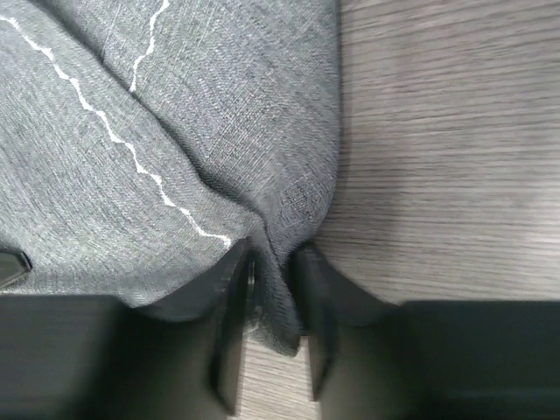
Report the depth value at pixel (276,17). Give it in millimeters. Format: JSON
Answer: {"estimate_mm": 125}
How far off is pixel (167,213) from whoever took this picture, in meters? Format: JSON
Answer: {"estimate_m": 0.160}
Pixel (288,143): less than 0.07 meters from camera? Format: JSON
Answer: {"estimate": false}
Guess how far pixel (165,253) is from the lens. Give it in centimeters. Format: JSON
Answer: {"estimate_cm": 16.6}
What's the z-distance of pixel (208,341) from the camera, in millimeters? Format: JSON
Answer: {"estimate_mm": 64}
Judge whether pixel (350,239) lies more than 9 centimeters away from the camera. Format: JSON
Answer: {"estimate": true}
